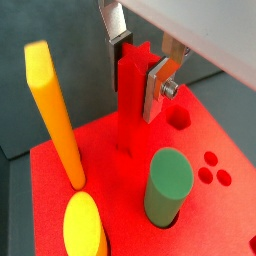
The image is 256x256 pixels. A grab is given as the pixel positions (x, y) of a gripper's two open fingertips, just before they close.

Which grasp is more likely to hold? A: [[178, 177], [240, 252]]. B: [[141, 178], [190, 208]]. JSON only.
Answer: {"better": "B", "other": "finger_hits_object"}

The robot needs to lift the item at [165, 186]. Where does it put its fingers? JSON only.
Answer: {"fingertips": [[136, 176], [195, 215]]}

